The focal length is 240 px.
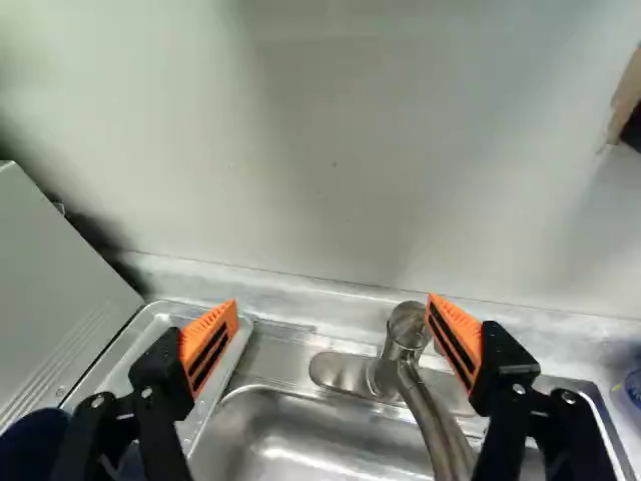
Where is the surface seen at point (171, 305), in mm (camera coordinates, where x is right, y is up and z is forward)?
(-318, -111, 483)

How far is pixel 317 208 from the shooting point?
1.029ft

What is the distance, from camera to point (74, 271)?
1.140ft

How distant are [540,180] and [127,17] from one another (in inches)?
16.52

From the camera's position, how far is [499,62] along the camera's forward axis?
180mm

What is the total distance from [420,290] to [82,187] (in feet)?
1.87

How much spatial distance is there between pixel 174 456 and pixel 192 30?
30.2 centimetres

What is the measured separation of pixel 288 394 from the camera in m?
0.38

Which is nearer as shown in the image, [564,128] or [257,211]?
[564,128]

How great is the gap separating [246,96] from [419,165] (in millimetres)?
187

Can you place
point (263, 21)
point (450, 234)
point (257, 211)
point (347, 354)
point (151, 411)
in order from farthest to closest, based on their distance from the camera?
point (347, 354) → point (257, 211) → point (450, 234) → point (263, 21) → point (151, 411)

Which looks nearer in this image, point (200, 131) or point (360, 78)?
point (360, 78)

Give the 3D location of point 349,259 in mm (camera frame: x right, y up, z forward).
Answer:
(30, -14, 366)

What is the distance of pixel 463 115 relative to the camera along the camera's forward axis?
0.688 ft

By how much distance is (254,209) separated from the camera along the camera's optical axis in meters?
0.34

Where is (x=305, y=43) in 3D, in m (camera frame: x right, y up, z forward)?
(-0.019, 0.172, 0.198)

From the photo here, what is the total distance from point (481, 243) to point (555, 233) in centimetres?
7.5

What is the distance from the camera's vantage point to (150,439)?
0.284 feet

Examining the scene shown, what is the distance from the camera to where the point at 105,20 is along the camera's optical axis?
21.4 cm

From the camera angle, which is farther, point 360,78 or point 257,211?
point 257,211

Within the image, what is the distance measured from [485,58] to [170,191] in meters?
0.39

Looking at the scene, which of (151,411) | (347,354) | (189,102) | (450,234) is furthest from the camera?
(347,354)

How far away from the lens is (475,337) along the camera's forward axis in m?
0.13
